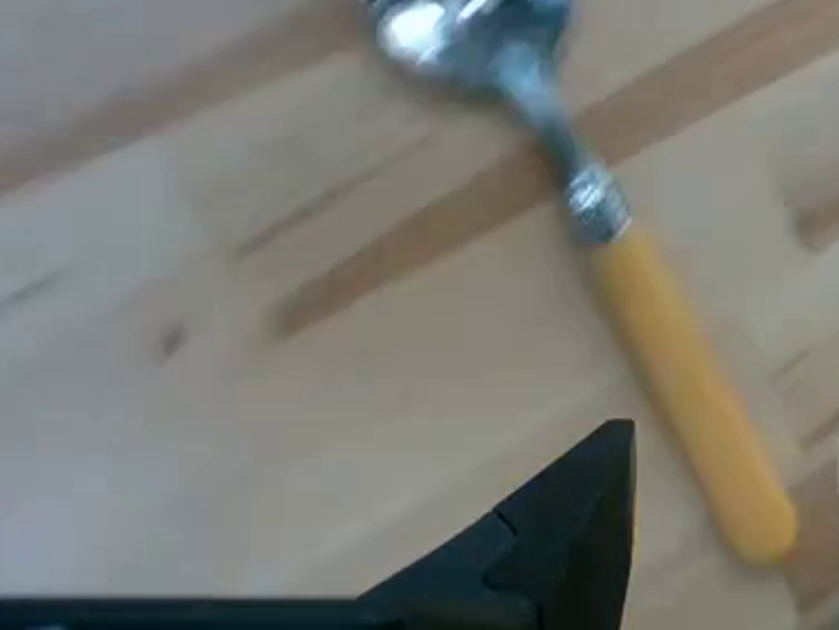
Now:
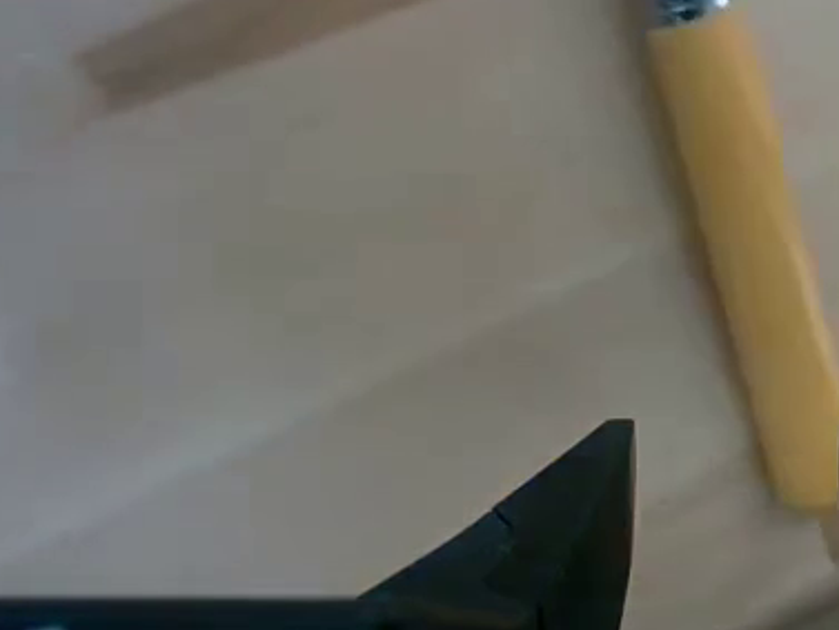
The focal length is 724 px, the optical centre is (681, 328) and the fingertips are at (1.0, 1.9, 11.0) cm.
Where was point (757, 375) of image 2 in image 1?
[702, 462]
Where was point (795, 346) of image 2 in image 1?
[726, 441]
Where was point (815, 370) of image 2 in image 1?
[746, 459]
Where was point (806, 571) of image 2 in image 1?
[777, 621]
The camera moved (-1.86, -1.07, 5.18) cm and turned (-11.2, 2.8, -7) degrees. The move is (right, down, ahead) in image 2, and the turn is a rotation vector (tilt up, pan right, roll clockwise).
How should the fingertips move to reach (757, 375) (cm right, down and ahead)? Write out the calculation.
In image 1: (702, 462)
Lens distortion: small
Corrected for the turn = (702, 462) rotated by (11.2, -2.8, 7) degrees = (659, 319)
Disparity in x = 659 - 757 = -98 px
Pixels from centre = 659 - 681 = -22 px
Depth = (focal length * move right - pixels from centre * move ahead) / disparity = (724 * (-1.86) - (-22) * 5.18) / (-98) = (-1346.64 - (-113.96)) / (-98) = -1232.68 / (-98) = 12.6 cm
Right of the camera = (x - centre x) * depth / focal length = (757 - 681) * 12.6 / 724 = 1.3 cm
Down from the camera = (y - centre y) * depth / focal length = (375 - 328) * 12.6 / 724 = 0.8 cm
From the fingertips = (right, down, depth) - fingertips = (1.3, 0.8, 12.6) - (1.0, 1.9, 11.0) = (0.3, -1.1, 1.6) cm
Between the fingers? no
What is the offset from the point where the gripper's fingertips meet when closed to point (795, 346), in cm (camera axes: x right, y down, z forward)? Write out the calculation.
In image 1: (726, 441)
Lens distortion: small
Corrected for the turn = (726, 441) rotated by (11.2, -2.8, 7) degrees = (685, 301)
Disparity in x = 685 - 795 = -110 px
Pixels from centre = 685 - 681 = 4 px
Depth = (focal length * move right - pixels from centre * move ahead) / disparity = (724 * (-1.86) - 4 * 5.18) / (-110) = (-1346.64 - 20.72) / (-110) = -1367.36 / (-110) = 12.4 cm
Right of the camera = (x - centre x) * depth / focal length = (795 - 681) * 12.4 / 724 = 2.0 cm
Down from the camera = (y - centre y) * depth / focal length = (346 - 328) * 12.4 / 724 = 0.3 cm
From the fingertips = (right, down, depth) - fingertips = (2.0, 0.3, 12.4) - (1.0, 1.9, 11.0) = (1.0, -1.6, 1.4) cm
Between the fingers? no
